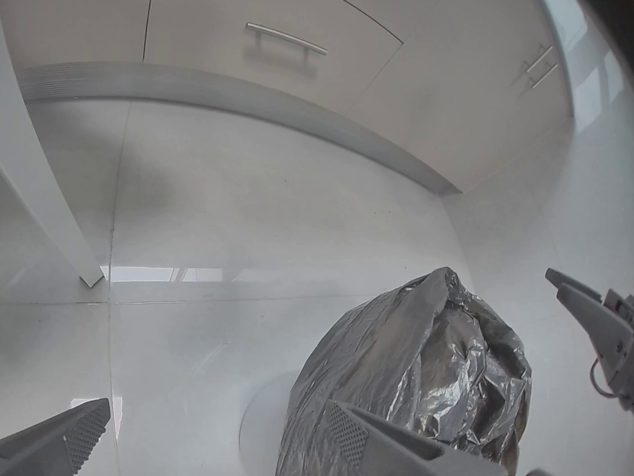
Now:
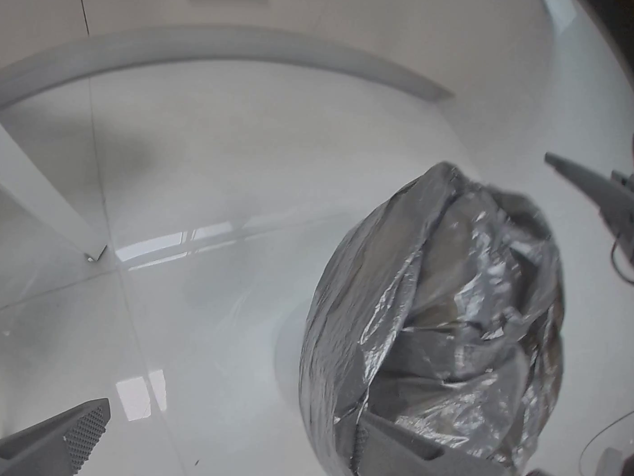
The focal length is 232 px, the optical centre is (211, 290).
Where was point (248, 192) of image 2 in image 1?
[251, 256]
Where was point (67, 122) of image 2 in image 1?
[98, 138]
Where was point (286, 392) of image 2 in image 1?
[245, 458]
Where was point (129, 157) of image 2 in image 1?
[148, 193]
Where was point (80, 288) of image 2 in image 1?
[66, 309]
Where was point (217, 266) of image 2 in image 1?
[205, 322]
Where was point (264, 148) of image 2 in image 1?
[276, 216]
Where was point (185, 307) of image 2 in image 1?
[164, 355]
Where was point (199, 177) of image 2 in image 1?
[208, 231]
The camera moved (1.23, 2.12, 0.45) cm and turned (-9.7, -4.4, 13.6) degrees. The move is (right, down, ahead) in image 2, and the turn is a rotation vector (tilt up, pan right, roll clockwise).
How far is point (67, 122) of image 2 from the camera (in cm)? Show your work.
Match in image 1: (98, 138)
Lens distortion: too large to triangulate
Depth by eye ≈ 32.8 cm
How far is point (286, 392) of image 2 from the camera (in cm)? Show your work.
Match in image 1: (245, 458)
Lens distortion: too large to triangulate
Depth by eye ≈ 29.5 cm
